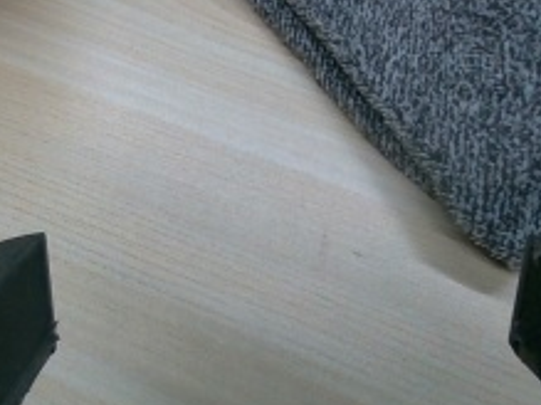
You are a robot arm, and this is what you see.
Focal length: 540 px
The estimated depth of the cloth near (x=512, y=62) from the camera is 15.1 cm.
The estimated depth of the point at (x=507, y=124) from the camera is 14.4 cm.
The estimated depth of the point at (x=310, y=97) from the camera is 17.4 cm.
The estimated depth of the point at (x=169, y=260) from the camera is 14.7 cm.
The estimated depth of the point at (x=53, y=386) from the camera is 13.0 cm.
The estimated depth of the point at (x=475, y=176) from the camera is 14.1 cm.
